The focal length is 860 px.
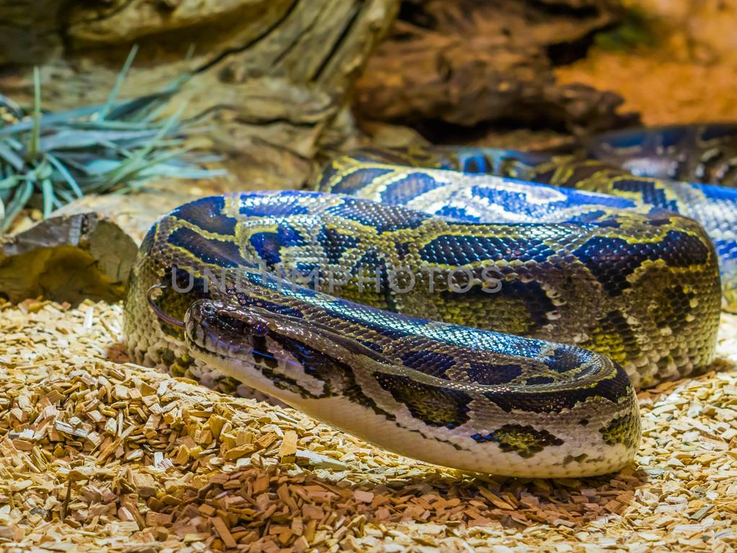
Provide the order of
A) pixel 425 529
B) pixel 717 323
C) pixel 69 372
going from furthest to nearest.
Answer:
pixel 717 323, pixel 69 372, pixel 425 529

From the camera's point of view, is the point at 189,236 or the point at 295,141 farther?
the point at 295,141

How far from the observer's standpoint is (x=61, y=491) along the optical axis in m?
3.75

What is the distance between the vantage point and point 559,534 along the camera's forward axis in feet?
12.3

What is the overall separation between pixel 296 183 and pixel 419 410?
4.92 meters

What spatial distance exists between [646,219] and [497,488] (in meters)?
2.39

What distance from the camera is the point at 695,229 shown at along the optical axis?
573cm

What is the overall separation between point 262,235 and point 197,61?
4166mm

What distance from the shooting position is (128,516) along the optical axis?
3.67 metres

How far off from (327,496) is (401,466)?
2.06 ft

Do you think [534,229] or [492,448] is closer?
[492,448]

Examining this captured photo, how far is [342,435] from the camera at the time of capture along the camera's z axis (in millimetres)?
4615

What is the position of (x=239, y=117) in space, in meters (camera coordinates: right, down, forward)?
(-1.33, -1.63, 8.84)

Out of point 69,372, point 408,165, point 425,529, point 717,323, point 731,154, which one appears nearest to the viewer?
point 425,529

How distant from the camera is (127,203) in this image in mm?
6792

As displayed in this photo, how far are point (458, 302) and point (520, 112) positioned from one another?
6074 millimetres

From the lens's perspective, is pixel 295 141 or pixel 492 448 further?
pixel 295 141

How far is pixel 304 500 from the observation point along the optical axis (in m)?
3.78

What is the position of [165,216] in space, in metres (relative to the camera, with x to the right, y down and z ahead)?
(-1.30, -0.39, 5.47)

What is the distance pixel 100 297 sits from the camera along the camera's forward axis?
632 cm

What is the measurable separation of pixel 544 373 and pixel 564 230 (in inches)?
53.3

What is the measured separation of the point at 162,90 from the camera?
8.50 meters

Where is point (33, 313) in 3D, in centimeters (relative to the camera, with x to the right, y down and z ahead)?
(-235, 26, 597)
